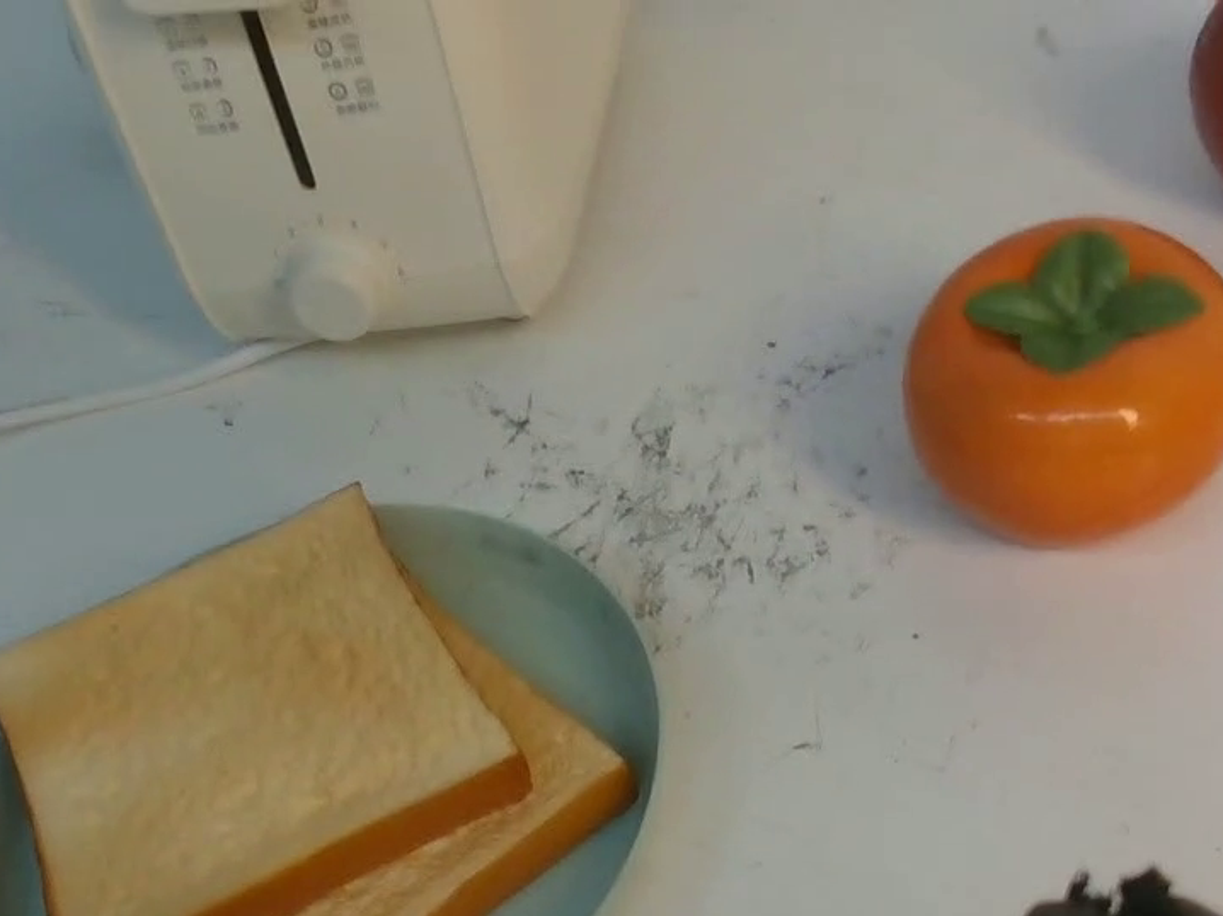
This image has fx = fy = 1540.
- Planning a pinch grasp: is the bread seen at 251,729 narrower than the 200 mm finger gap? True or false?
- true
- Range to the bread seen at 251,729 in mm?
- 376 mm.
